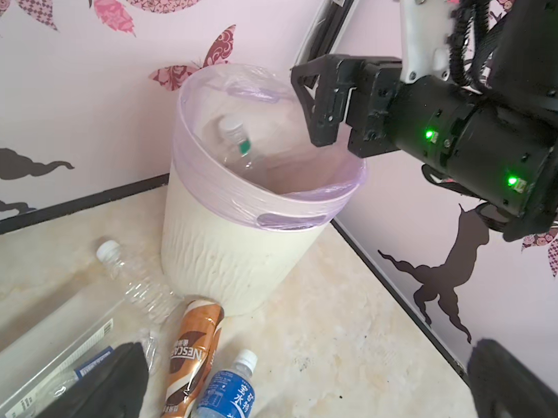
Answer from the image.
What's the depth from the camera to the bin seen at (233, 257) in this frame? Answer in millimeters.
455 mm

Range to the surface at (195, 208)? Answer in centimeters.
42.3 cm

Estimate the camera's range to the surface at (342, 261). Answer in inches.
29.7 in

